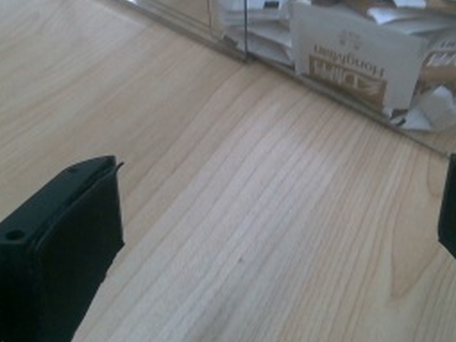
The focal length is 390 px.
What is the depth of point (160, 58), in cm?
24.8
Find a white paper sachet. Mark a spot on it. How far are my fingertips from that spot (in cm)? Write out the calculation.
Where the fingertips would meet: pixel (271, 178), depth ≈ 11.4 cm
White paper sachet: pixel (356, 56), depth ≈ 19.0 cm
Forward = object depth - fingertip depth = 19.0 - 11.4 = 7.6 cm
Right of the fingertips ≈ 4.9 cm
Down from the fingertips ≈ -5.4 cm
Total distance = √(forward² + right² + down²) = √(7.6² + 4.9² + (-5.4)²) = 10.5 cm
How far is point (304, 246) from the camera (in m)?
0.181
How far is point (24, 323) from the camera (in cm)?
6.5
